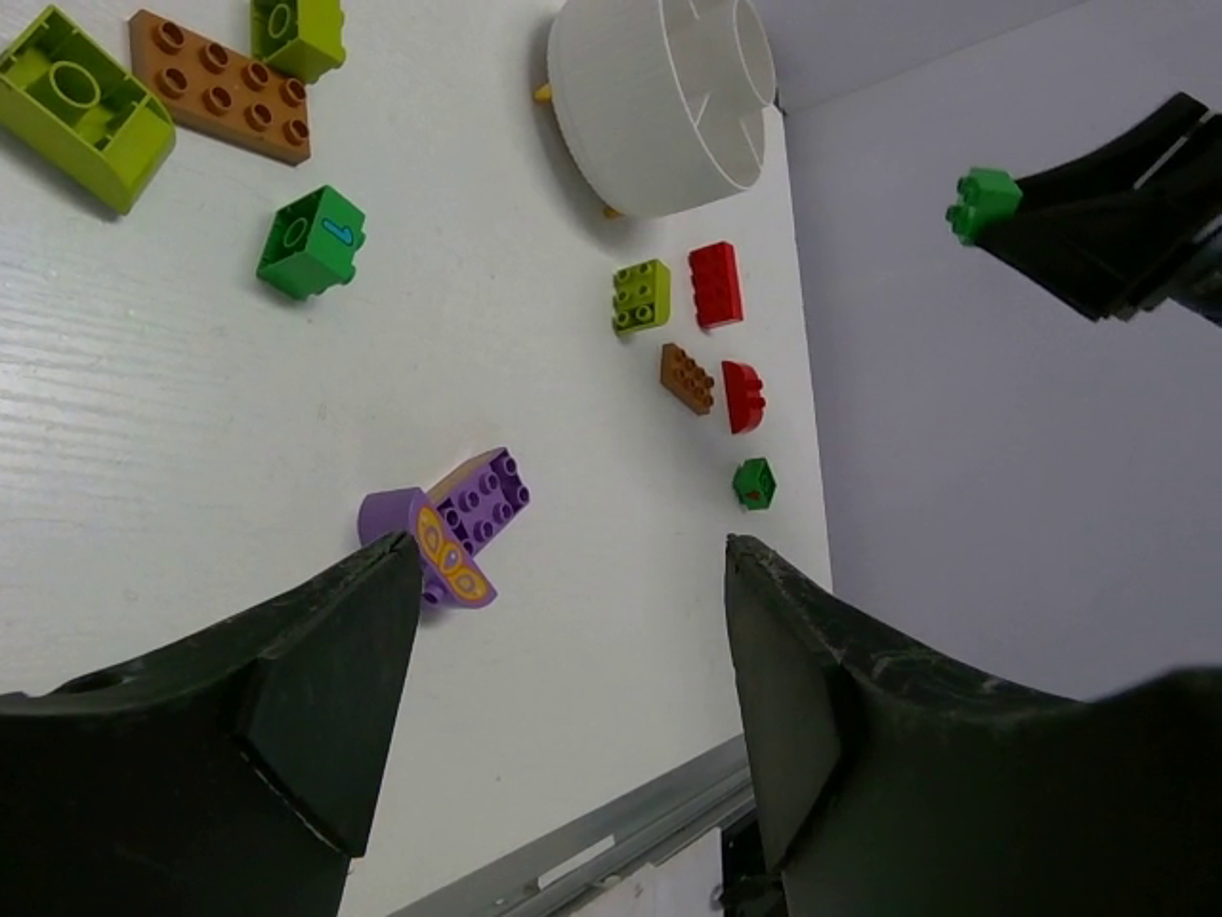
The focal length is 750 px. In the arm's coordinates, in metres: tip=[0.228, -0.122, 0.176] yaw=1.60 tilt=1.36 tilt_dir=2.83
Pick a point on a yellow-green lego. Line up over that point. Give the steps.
Yellow-green lego: at (69, 100)
Spot straight below the gripper: (140, 598)
Gap right in the picture: about -0.057 m
Gap up in the picture: about 0.137 m
Picture right, in the arm's axes = (cos(yaw), sin(yaw)) = (cos(1.60), sin(1.60)) = (-0.029, 1.000)
Picture up, in the arm's axes = (-sin(yaw), cos(yaw)) = (-1.000, -0.029)
Move = gap right * picture right + gap up * picture up = -0.057 * (-0.029, 1.000) + 0.137 * (-1.000, -0.029) = (-0.135, -0.061) m
Goal = tip + move = (0.228, -0.122) + (-0.135, -0.061) = (0.093, -0.183) m
Distance to move = sqrt((-0.135)^2 + (-0.061)^2) = 0.148 m
Lined up before the move (within 0.02 m)? 0.148 >= 0.02, so no
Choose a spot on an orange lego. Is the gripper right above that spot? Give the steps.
Orange lego: at (222, 94)
Spot straight below the gripper: (140, 598)
Gap right in the picture: about -0.012 m (as if seen from straight overhead; perspective puts the point's pixel right of the landing spot)
Gap up in the picture: about 0.179 m
Picture right, in the arm's axes = (cos(yaw), sin(yaw)) = (cos(1.60), sin(1.60)) = (-0.029, 1.000)
Picture up, in the arm's axes = (-sin(yaw), cos(yaw)) = (-1.000, -0.029)
Move = gap right * picture right + gap up * picture up = -0.012 * (-0.029, 1.000) + 0.179 * (-1.000, -0.029) = (-0.179, -0.017) m
Goal = tip + move = (0.228, -0.122) + (-0.179, -0.017) = (0.049, -0.139) m
Distance to move = sqrt((-0.179)^2 + (-0.017)^2) = 0.180 m
Lined up (within 0.02 m)? 0.180 >= 0.02, so no
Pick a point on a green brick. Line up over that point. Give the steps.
Green brick: at (316, 237)
Spot straight below the gripper: (140, 598)
Gap right in the picture: about 0.021 m
Gap up in the picture: about 0.130 m
Picture right, in the arm's axes = (cos(yaw), sin(yaw)) = (cos(1.60), sin(1.60)) = (-0.029, 1.000)
Picture up, in the arm's axes = (-sin(yaw), cos(yaw)) = (-1.000, -0.029)
Move = gap right * picture right + gap up * picture up = 0.021 * (-0.029, 1.000) + 0.130 * (-1.000, -0.029) = (-0.131, 0.017) m
Goal = tip + move = (0.228, -0.122) + (-0.131, 0.017) = (0.097, -0.105) m
Distance to move = sqrt((-0.131)^2 + 0.017^2) = 0.132 m
Lined up before the move (within 0.02 m)? 0.132 >= 0.02, so no
